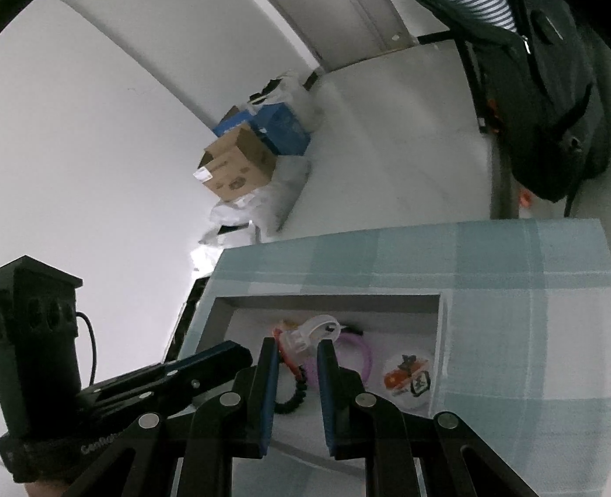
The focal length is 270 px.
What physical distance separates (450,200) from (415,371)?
69.9cm

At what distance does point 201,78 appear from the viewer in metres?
1.145

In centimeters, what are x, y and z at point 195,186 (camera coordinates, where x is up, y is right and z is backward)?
(28.2, -48.1, -110.9)

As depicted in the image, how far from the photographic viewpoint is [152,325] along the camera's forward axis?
918 mm

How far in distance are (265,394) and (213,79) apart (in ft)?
5.155

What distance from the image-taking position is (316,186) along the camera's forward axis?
43.13 inches

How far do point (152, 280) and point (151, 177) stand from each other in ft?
1.372

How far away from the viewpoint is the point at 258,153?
1040mm

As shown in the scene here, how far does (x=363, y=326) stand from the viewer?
0.179 m

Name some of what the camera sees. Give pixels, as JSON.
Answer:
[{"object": "blue-and-white checked cloth", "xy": [531, 323]}]

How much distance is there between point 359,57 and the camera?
181.4 centimetres

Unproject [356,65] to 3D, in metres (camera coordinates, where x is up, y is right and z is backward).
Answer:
(1.496, 0.418, -1.806)

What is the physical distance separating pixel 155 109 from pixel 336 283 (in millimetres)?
1163

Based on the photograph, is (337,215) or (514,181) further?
(337,215)

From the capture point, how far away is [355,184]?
97.4 centimetres

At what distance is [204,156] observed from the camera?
1.097 metres

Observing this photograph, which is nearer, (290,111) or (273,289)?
(273,289)
